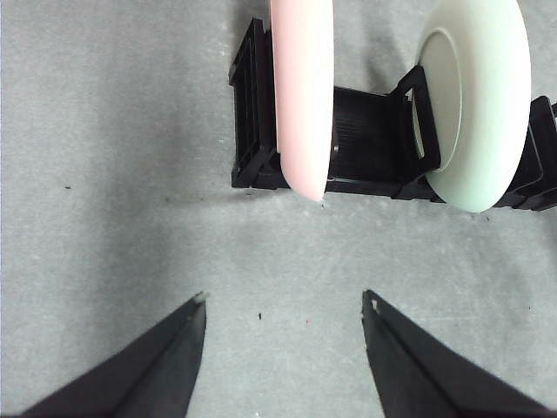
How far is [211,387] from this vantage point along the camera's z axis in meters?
0.300

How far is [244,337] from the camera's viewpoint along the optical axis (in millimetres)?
320

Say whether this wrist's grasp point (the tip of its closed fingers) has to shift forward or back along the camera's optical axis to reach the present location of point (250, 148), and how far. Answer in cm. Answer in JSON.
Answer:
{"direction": "forward", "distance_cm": 18.7}

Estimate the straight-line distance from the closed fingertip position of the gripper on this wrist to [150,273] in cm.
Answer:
21.4

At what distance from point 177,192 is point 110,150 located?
0.064m

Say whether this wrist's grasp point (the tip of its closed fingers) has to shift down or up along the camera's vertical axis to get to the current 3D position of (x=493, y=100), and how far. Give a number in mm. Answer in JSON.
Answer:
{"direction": "up", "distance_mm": 102}

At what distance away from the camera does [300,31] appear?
208 millimetres

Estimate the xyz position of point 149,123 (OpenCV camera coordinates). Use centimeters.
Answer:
(-11.8, -7.5, 34.5)

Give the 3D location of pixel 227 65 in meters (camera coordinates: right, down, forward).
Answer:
(-0.057, -0.143, 0.394)

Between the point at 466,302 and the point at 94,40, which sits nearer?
the point at 94,40

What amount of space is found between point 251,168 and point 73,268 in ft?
0.497

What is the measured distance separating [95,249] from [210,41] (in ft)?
0.755

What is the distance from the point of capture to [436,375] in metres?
0.077

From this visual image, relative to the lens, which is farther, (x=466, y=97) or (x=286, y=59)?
(x=466, y=97)

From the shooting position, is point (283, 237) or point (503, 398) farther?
point (283, 237)

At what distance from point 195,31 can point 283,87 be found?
0.215 m

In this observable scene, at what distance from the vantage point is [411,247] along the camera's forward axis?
1.338 feet

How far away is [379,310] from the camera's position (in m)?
0.106

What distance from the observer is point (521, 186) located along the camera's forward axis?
0.418 meters

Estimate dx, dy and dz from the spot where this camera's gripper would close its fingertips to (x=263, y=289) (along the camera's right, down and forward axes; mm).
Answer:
(-20, 39, 214)

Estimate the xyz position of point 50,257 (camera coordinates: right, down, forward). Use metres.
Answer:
(-0.169, 0.034, 0.286)

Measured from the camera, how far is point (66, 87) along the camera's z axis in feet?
1.074

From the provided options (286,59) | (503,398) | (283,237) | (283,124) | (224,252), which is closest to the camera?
(503,398)

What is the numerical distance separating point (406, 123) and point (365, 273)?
0.527ft

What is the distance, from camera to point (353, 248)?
0.383 meters

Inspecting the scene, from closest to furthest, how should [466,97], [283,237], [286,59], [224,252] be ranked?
[286,59], [466,97], [224,252], [283,237]

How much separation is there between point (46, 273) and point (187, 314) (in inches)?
8.97
